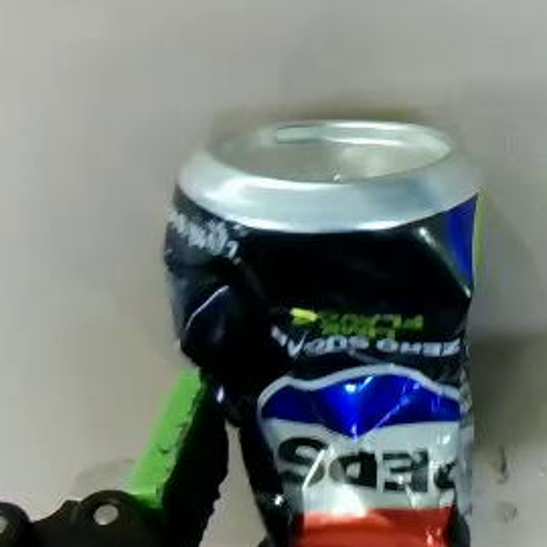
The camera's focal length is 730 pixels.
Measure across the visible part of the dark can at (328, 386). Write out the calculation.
Real span ≈ 4.2 cm
Edges: (219, 386), (466, 386)
Span in the image = 466 − 219 = 247 px
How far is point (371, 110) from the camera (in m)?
0.144
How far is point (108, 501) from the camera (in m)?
0.097
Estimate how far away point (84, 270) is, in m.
0.152
